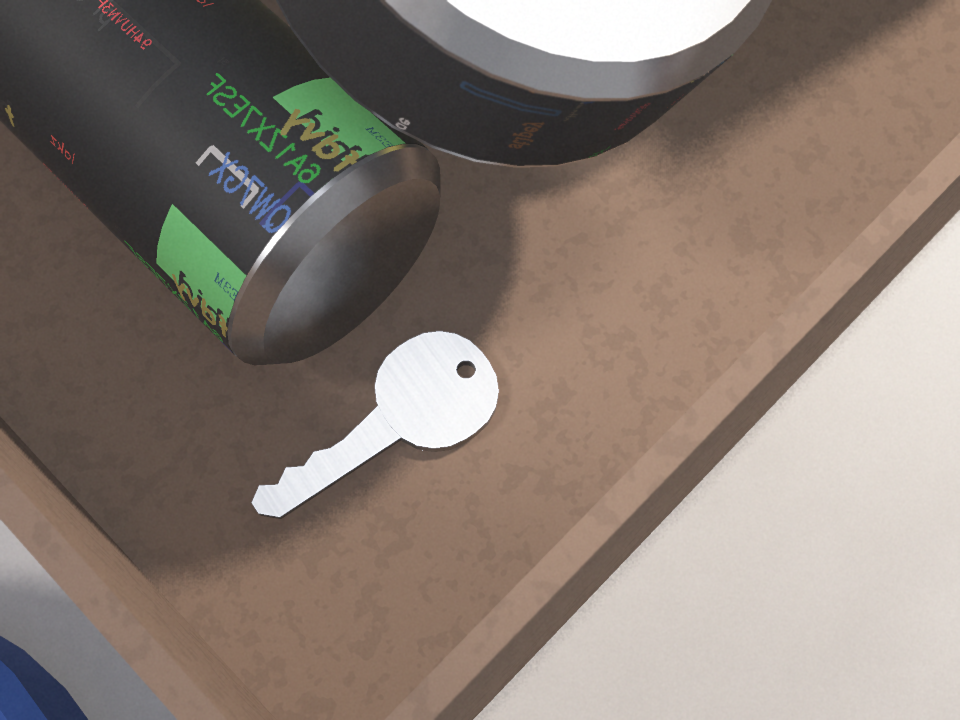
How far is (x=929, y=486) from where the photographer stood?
24.2 centimetres

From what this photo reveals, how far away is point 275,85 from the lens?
21.1cm

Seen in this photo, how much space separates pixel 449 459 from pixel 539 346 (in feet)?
0.100

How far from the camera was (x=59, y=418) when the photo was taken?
243 mm

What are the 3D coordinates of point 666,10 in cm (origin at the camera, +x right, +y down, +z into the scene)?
(2.8, -5.3, 18.1)

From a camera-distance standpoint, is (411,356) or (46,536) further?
(411,356)

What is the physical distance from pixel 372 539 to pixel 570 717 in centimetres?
5.1

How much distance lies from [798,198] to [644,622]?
3.87 inches

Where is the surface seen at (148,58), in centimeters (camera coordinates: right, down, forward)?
(-5.8, -5.3, 21.1)

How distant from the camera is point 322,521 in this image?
9.28 inches

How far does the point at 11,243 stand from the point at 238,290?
79 mm

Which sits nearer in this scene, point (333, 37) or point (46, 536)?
point (46, 536)

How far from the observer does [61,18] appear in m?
0.215

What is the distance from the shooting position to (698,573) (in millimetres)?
235

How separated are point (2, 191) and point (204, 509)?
0.086 m

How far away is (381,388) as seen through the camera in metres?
0.242

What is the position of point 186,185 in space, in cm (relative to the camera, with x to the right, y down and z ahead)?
(-5.1, -3.0, 20.7)

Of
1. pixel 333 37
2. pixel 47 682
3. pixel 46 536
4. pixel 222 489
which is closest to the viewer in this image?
pixel 46 536

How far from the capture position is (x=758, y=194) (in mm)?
262

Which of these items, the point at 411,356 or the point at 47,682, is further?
the point at 411,356

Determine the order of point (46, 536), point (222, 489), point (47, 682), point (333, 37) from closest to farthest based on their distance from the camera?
1. point (46, 536)
2. point (333, 37)
3. point (47, 682)
4. point (222, 489)

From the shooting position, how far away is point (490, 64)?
0.563ft

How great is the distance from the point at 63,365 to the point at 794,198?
0.522 feet
